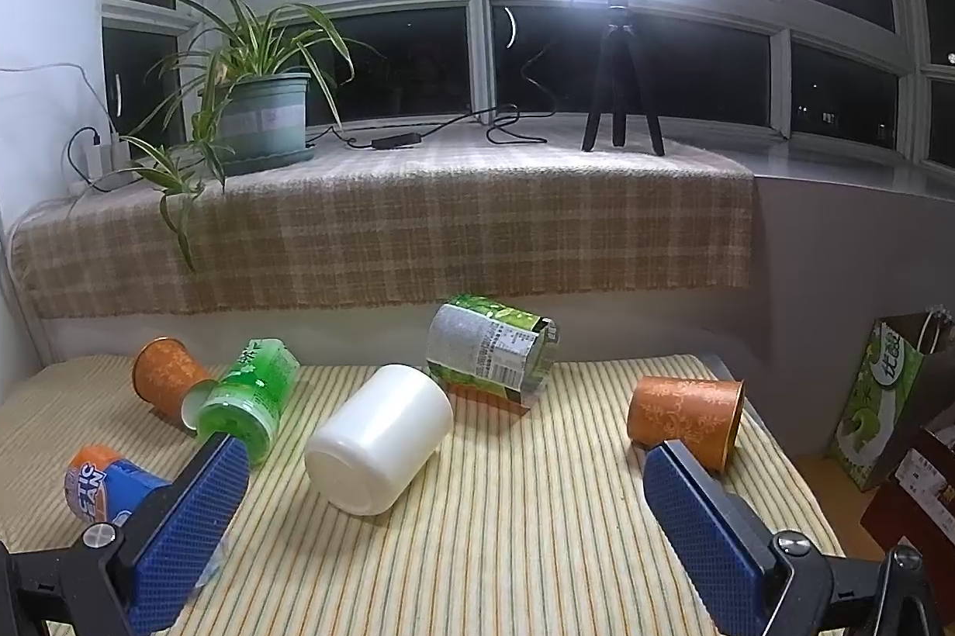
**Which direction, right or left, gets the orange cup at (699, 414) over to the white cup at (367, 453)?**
Left.

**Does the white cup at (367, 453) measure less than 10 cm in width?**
Yes.

